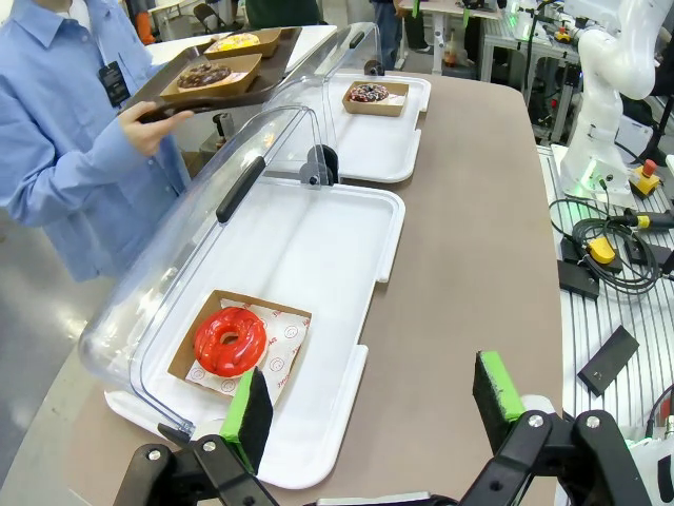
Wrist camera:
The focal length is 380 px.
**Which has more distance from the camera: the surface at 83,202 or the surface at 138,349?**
For the surface at 138,349 versus the surface at 83,202, the deeper object is the surface at 83,202.

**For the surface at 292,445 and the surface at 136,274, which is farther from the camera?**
As for the surface at 292,445 and the surface at 136,274, the farther away is the surface at 292,445.

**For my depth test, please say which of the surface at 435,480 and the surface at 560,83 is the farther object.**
Comparing the surface at 435,480 with the surface at 560,83, the object at greater depth is the surface at 560,83.

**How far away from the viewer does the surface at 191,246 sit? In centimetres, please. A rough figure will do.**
The image puts the surface at 191,246 at a depth of 33 centimetres.

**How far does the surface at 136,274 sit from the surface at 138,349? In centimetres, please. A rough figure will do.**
The straight-line distance between the surface at 138,349 and the surface at 136,274 is 8 centimetres.

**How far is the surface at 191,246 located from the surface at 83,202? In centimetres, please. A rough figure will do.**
The direct distance between the surface at 191,246 and the surface at 83,202 works out to 37 centimetres.

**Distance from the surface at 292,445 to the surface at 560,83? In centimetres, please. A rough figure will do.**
Between the surface at 560,83 and the surface at 292,445, the distance is 264 centimetres.

